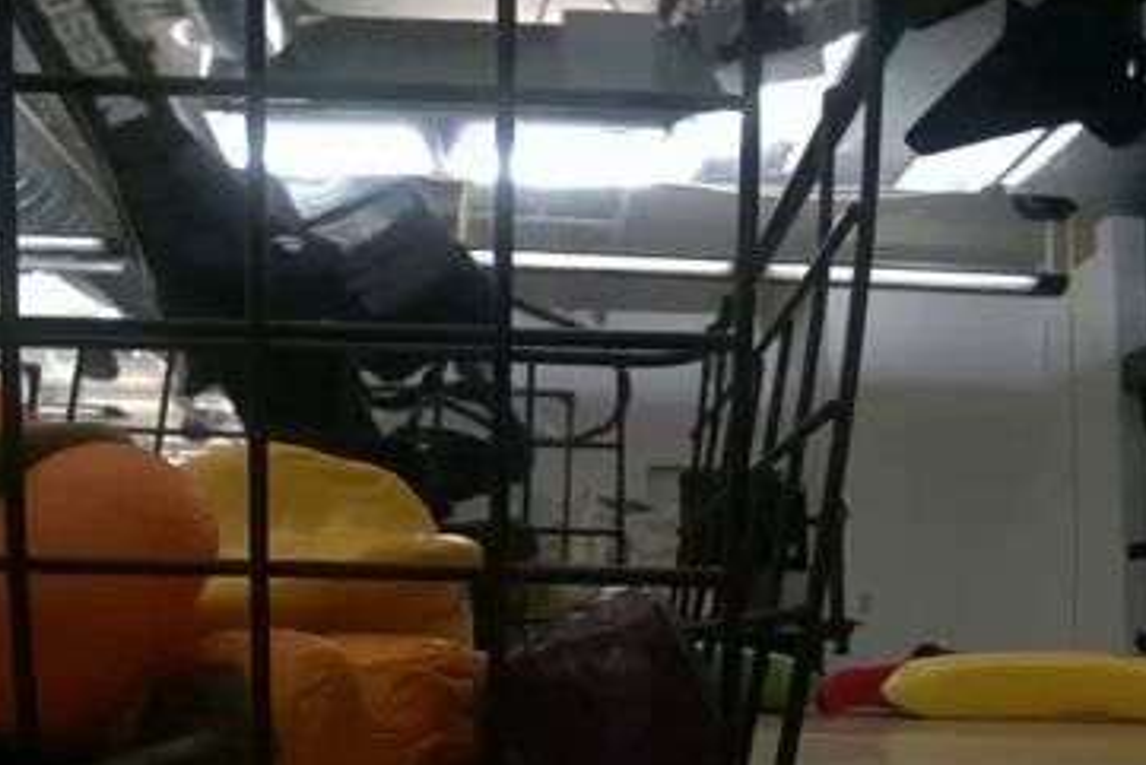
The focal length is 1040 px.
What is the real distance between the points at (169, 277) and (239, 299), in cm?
3.1
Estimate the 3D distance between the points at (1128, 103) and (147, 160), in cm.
39.5
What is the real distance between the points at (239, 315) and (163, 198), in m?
0.062
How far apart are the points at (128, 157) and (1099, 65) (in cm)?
38.8
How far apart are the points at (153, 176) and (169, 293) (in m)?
0.049
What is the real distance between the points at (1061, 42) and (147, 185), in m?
0.366
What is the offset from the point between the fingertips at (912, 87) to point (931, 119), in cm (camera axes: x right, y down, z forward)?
1.7, 0.0, 2.8
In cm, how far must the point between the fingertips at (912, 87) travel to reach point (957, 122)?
3.5
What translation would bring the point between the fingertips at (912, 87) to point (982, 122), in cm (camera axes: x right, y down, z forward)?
3.3, 0.3, 2.2
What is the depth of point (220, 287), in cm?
45.6
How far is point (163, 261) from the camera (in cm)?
44.5
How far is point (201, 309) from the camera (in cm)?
46.3
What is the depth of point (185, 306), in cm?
46.3
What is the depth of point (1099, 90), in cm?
36.5
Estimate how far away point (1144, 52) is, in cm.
38.2
